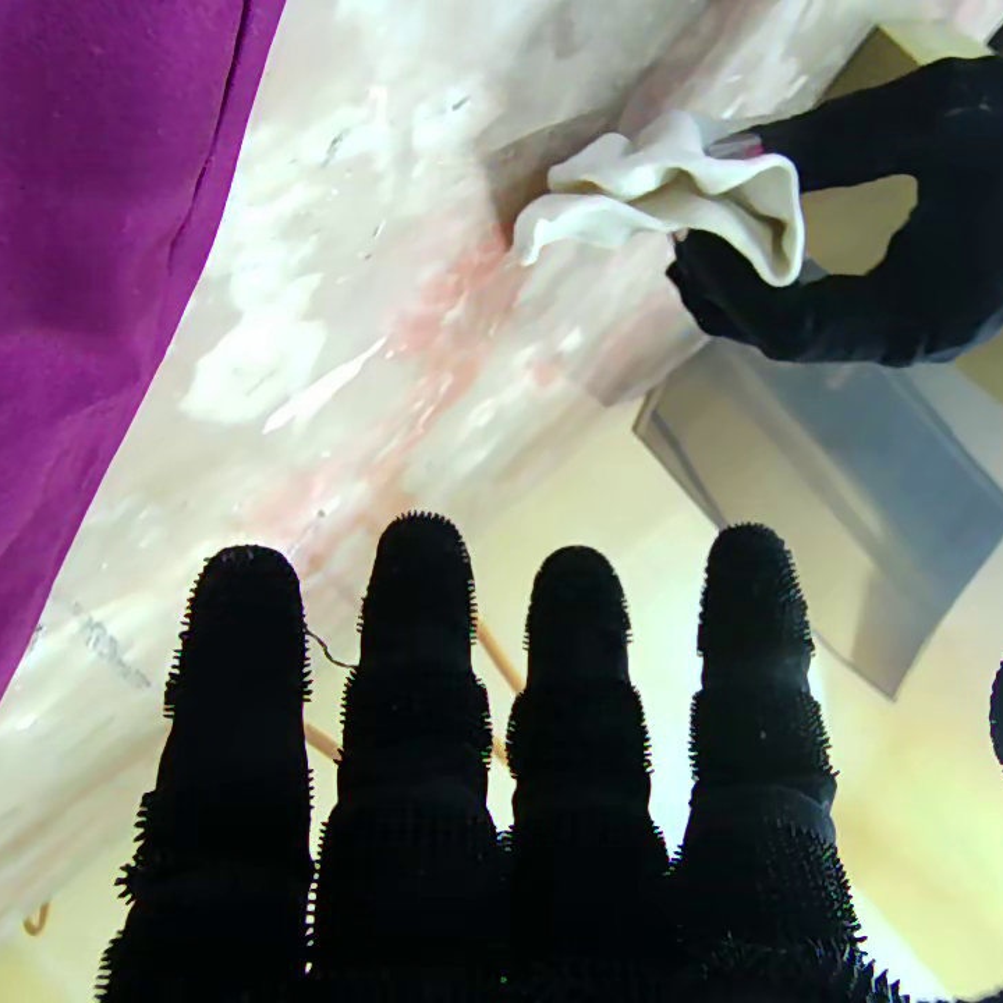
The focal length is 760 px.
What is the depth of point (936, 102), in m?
0.198
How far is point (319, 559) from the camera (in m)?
0.343
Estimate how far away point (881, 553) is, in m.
0.824
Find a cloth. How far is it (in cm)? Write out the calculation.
Pixel: (638, 185)
Edges: (549, 183), (798, 205)
Span in pixels = √((798 - 549)² + (205 - 183)²) = 250 px
Actual span ≈ 7.4 cm
Distance = focal length · actual span / span in pixels = 760 · 7.4 / 250 = 22.5 cm
